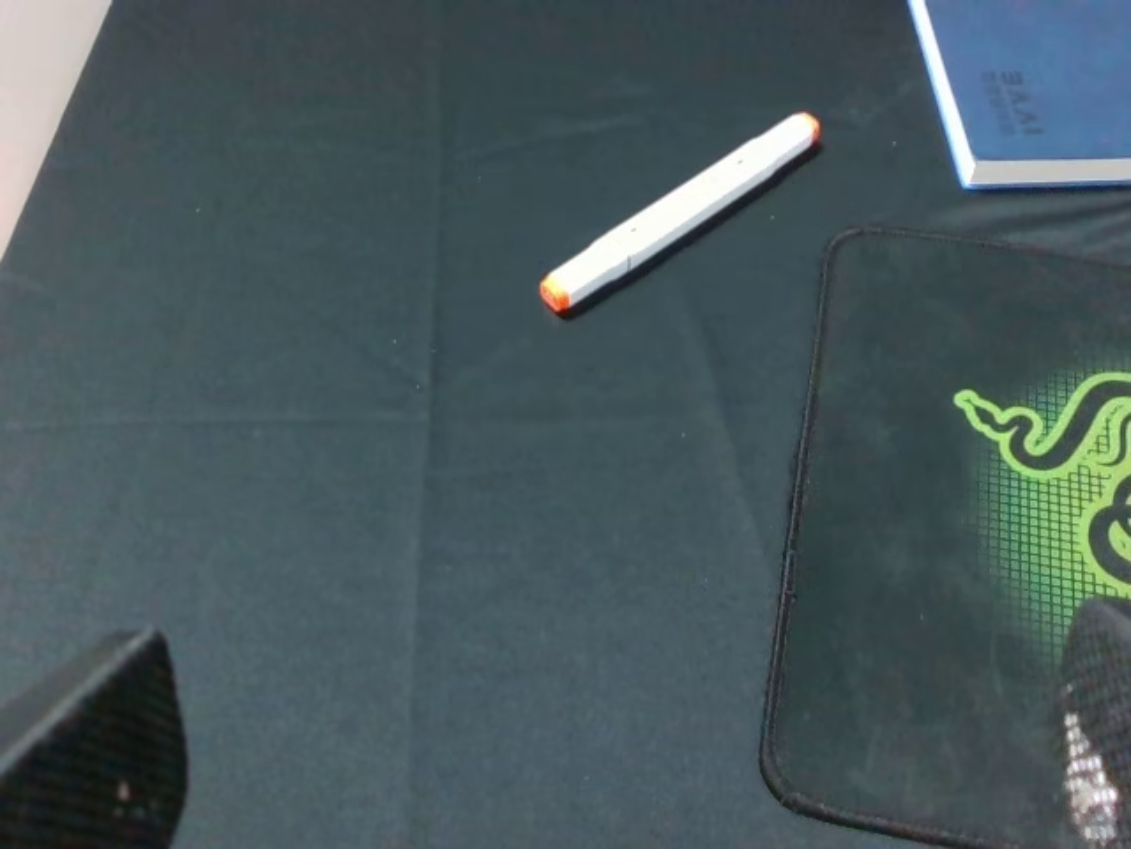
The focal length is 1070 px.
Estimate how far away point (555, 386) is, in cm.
41.6
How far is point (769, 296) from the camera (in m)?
0.439
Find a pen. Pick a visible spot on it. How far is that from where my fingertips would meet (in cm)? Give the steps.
Where the fingertips would meet: pixel (605, 692), depth ≈ 12.4 cm
Pen: pixel (681, 211), depth ≈ 44.8 cm
Forward = object depth - fingertip depth = 44.8 - 12.4 = 32.4 cm
Right of the fingertips ≈ 4.1 cm
Down from the fingertips ≈ -12.2 cm
Straight-line distance = √(forward² + right² + down²) = √(32.4² + 4.1² + (-12.2)²) = 34.9 cm
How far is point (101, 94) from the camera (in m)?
0.504
